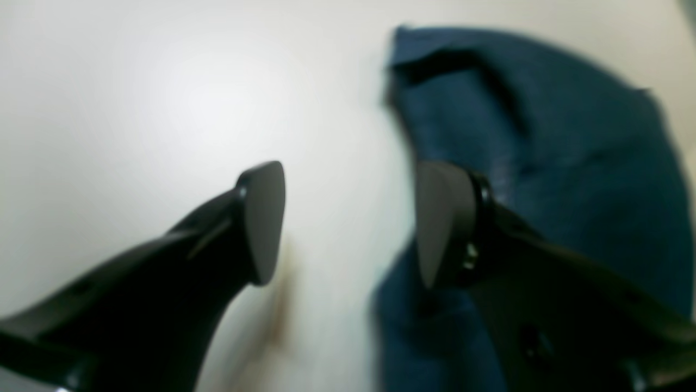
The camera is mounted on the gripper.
Input: I'd like to know which is nearer the camera: the spot at pixel x=285, y=104 or the spot at pixel x=376, y=19.
Output: the spot at pixel x=285, y=104
Input: Depth of the spot at pixel x=254, y=273 from the viewer?
Output: about 3.5 inches
Input: Compute the depth of the spot at pixel x=55, y=204 in camera coordinates.
Output: about 5.0 inches
Input: The spot at pixel x=222, y=347 is how far from the camera?
Output: about 5.3 inches
Input: Of the spot at pixel x=44, y=240 and the spot at pixel x=196, y=66, which has the smaller depth?
Output: the spot at pixel x=44, y=240
Input: Please determine how far apart the spot at pixel x=376, y=19 and the spot at pixel x=285, y=104 are.
Output: about 3.5 inches
Input: If I drew a straight line from the spot at pixel x=55, y=204 to the spot at pixel x=196, y=66, how long would it be?
Output: about 3.6 inches
